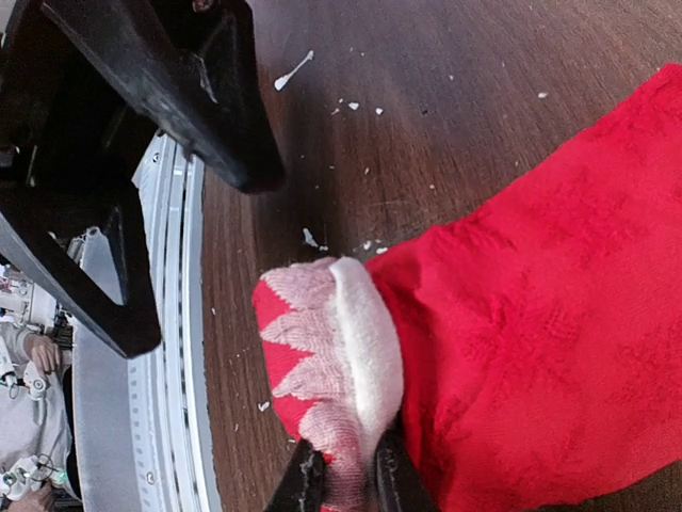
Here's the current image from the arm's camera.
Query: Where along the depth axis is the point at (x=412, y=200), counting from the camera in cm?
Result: 11.4 cm.
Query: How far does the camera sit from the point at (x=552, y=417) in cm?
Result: 6.6 cm.
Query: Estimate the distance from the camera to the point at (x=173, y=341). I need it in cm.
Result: 21.1 cm.
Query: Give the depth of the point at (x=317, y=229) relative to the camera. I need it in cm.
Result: 14.1 cm.
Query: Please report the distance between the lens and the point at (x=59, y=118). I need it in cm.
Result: 9.1 cm.
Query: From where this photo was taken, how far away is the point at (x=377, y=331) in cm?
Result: 8.1 cm.
